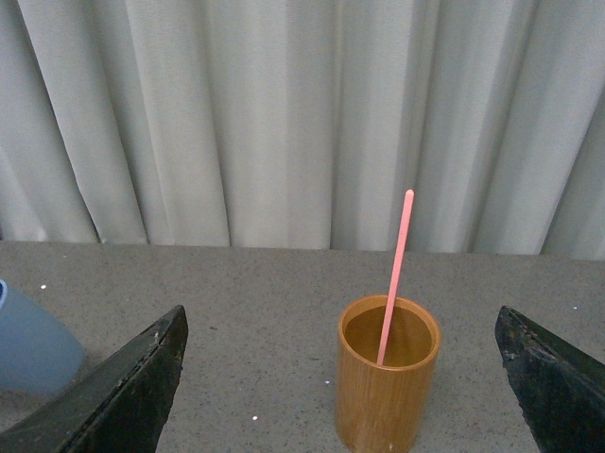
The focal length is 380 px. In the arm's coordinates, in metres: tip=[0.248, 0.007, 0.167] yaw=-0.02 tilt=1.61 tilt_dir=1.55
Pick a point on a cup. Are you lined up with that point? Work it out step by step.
Cup: at (381, 398)
Spot straight below the gripper: below the picture
Error right in the picture ≈ 0.046 m
Error up in the picture ≈ 0.115 m
Picture right, in the arm's axes = (cos(yaw), sin(yaw)) = (cos(-0.02), sin(-0.02)) = (1.000, -0.020)
Picture up, in the arm's axes = (-sin(yaw), cos(yaw)) = (0.020, 1.000)
Move = error right * picture right + error up * picture up = 0.046 * (1.000, -0.020) + 0.115 * (0.020, 1.000) = (0.048, 0.114) m
Goal = tip + move = (0.248, 0.007) + (0.048, 0.114) = (0.296, 0.121) m
Length of the move = sqrt(0.048^2 + 0.114^2) = 0.124 m
Lined up (within 0.02 m)? 0.124 >= 0.02, so no
